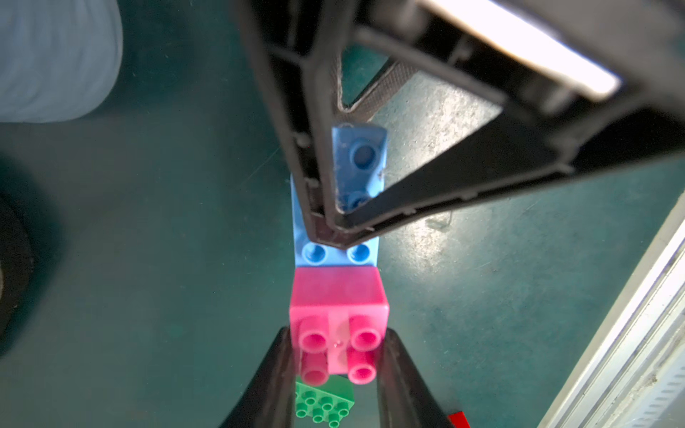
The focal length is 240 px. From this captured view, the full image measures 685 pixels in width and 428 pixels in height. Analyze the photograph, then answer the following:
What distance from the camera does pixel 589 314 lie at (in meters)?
0.220

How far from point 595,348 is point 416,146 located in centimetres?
27.7

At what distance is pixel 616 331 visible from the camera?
0.229 metres

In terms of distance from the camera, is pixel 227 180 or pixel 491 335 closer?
pixel 227 180

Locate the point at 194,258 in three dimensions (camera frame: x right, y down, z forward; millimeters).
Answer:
(-103, 34, 170)

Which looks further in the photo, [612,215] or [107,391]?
[107,391]

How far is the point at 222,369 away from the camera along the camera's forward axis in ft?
0.688

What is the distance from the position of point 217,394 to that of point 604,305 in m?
0.362

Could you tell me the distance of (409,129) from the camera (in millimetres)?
150

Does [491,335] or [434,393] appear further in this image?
[434,393]

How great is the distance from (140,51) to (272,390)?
162mm

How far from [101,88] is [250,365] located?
0.688 ft

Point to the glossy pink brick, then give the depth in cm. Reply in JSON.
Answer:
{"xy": [339, 296], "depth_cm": 7.8}

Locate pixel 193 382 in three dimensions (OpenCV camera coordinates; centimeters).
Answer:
(-13.0, 14.6, 21.3)

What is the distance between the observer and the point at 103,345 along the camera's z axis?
0.192 metres

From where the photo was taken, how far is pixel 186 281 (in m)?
0.176

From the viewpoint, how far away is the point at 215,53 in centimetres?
12.8

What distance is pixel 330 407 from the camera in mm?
206
